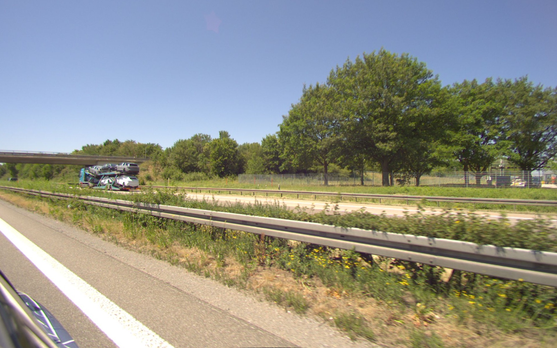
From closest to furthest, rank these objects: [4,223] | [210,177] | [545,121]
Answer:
1. [4,223]
2. [545,121]
3. [210,177]

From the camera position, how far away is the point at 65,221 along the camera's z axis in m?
9.83

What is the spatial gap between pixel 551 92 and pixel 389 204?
1465 inches

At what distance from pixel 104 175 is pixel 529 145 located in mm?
60022

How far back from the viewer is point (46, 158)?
6682 cm

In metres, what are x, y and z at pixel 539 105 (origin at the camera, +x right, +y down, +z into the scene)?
(34.99, -8.70, 38.18)

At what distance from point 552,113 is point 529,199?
27107 millimetres

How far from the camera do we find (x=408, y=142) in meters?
32.8

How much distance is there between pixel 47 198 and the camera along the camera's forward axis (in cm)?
1568

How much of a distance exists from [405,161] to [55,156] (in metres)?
75.2

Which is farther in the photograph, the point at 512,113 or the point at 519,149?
the point at 512,113

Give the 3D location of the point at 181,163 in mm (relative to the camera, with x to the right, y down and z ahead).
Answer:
(-23973, -2380, 74789)

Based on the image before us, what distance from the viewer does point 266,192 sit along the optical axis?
29.8 metres

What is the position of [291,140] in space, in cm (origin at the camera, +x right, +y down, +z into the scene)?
(258, -459, 4198)

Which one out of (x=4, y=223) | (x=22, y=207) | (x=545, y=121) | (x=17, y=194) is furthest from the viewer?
(x=545, y=121)

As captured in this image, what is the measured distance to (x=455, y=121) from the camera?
3658 cm

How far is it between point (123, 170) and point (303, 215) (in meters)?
35.8

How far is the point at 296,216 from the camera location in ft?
41.2

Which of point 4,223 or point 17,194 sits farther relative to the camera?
point 17,194

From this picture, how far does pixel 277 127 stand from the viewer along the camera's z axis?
4477 cm

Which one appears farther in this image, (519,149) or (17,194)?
(519,149)

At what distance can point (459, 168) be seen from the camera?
51.2m

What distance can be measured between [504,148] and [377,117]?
1623 centimetres
